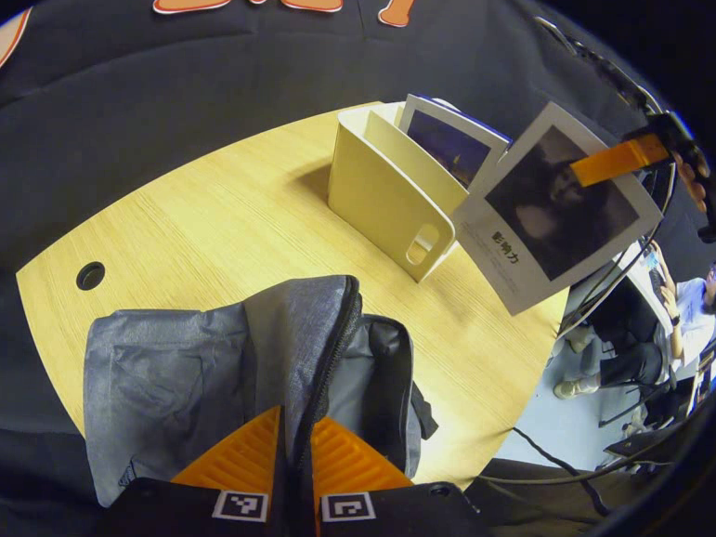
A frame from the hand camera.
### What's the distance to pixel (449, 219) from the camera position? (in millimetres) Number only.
361

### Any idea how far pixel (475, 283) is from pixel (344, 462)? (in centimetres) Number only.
46.5

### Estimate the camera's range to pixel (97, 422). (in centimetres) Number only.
18.4

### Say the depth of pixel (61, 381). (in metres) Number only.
0.220

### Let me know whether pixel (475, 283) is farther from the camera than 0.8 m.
no

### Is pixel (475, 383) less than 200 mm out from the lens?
no

